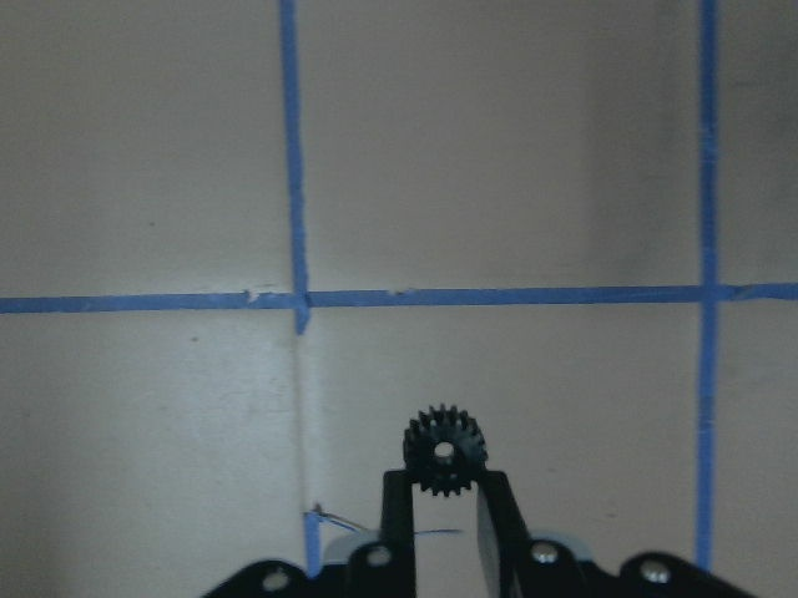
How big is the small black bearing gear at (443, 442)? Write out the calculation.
Physical span: about 2.1 cm
Endpoints: (437, 410), (452, 491)
Span in pixels = sqrt((452 - 437)^2 + (491 - 410)^2) = 82 px
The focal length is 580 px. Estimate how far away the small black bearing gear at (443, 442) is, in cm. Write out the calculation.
Depth = focal length * physical span / span in pixels = 580 * 2.1 / 82 = 14.9 cm
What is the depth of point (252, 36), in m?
0.349
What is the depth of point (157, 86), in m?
0.356
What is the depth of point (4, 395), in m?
0.385
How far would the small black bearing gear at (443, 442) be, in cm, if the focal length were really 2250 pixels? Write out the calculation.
Depth = focal length * physical span / span in pixels = 2250 * 2.1 / 82 = 57.6 cm
